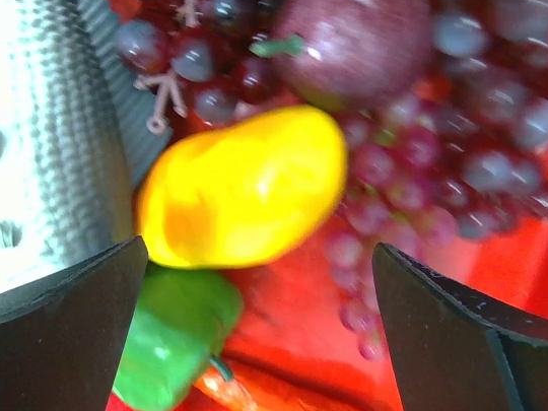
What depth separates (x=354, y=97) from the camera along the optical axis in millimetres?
132

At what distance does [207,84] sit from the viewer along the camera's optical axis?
16.2 cm

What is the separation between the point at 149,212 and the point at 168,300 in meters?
0.041

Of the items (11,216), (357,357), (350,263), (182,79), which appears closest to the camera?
(11,216)

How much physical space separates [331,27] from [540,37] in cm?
7.1

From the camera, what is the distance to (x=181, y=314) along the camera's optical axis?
180 mm

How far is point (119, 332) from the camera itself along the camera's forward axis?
12.7 cm

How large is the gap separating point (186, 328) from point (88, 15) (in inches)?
5.28

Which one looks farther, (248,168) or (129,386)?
(129,386)

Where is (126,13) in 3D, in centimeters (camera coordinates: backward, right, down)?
(-16.3, -6.1, -8.0)

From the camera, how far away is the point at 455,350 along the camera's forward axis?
0.267 feet

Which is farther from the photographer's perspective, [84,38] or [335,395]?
[335,395]

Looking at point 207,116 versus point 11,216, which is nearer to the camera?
point 11,216

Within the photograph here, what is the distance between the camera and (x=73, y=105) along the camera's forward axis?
14.1 cm

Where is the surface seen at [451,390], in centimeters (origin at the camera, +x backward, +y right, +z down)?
(-8.3, 3.7, 3.9)

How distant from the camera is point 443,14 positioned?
0.444 ft

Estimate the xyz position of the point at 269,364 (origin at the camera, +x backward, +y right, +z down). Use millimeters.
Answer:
(-255, -3, 102)

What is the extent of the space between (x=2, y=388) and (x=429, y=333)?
0.090m

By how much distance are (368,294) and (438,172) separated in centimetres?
6.5

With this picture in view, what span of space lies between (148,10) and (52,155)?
73mm

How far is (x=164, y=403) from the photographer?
18.8cm

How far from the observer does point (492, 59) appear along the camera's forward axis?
13.8 cm

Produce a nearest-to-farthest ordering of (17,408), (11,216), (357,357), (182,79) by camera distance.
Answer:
(17,408) → (11,216) → (182,79) → (357,357)
